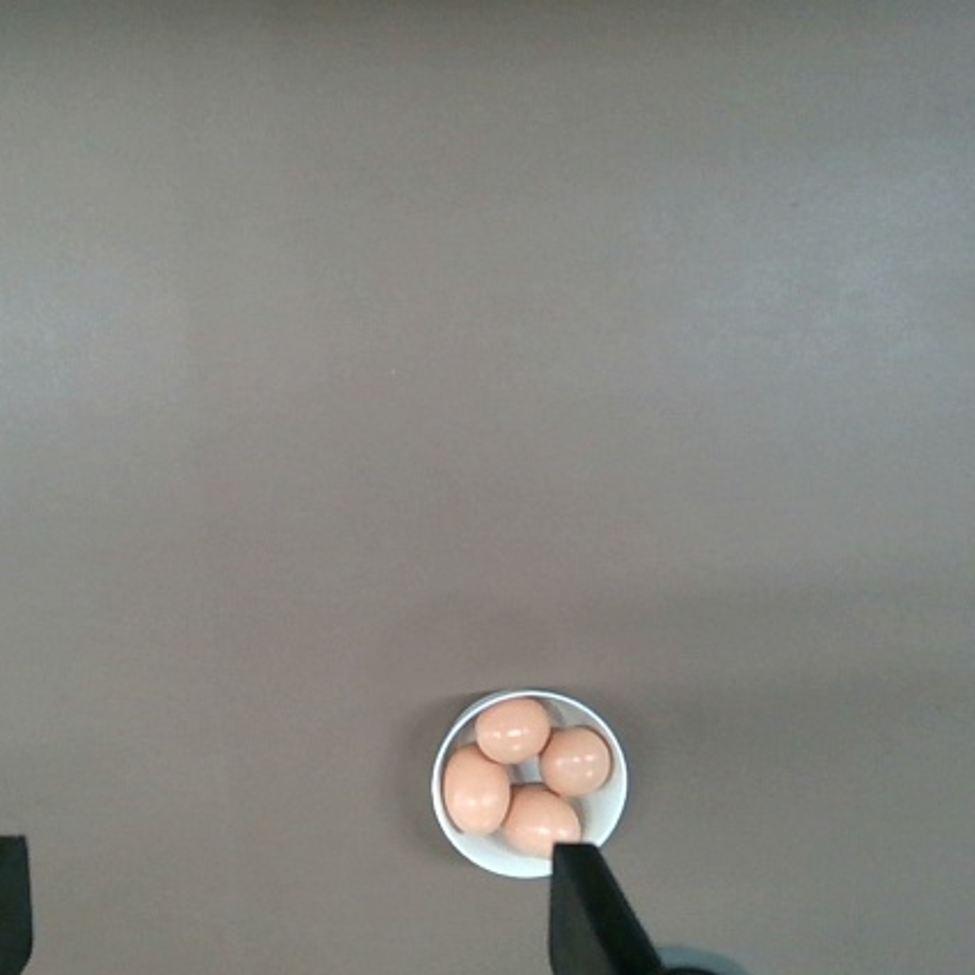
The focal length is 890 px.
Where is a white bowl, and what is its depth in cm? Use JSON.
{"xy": [597, 808], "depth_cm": 54.5}
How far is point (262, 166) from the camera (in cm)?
53.5
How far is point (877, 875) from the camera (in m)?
0.586
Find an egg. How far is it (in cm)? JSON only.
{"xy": [476, 785], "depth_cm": 53.6}
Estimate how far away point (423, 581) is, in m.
0.566
